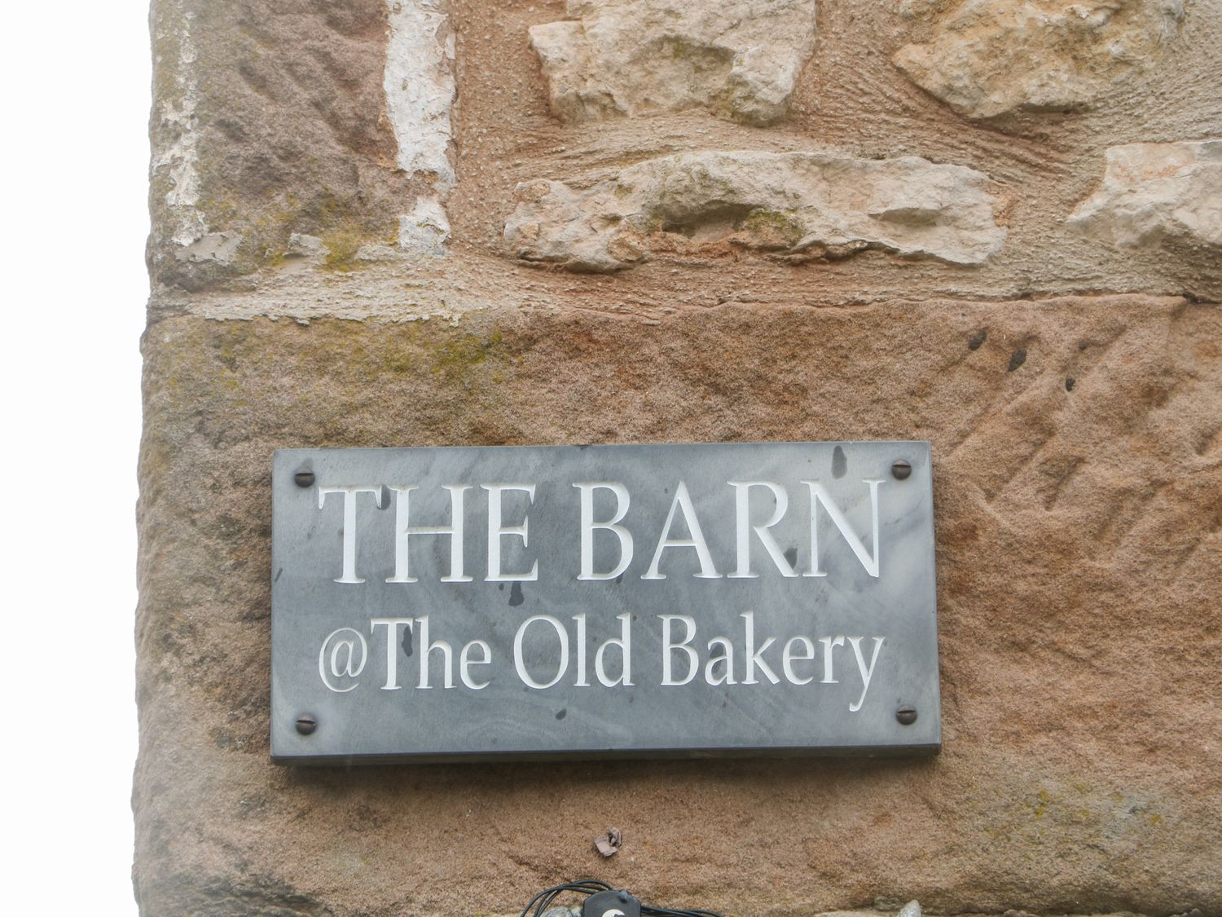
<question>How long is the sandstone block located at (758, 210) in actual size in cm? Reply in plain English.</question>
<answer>Somewhere around 23.2 cm.</answer>
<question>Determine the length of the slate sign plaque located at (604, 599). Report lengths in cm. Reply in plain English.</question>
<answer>Probably 29.5 cm.</answer>
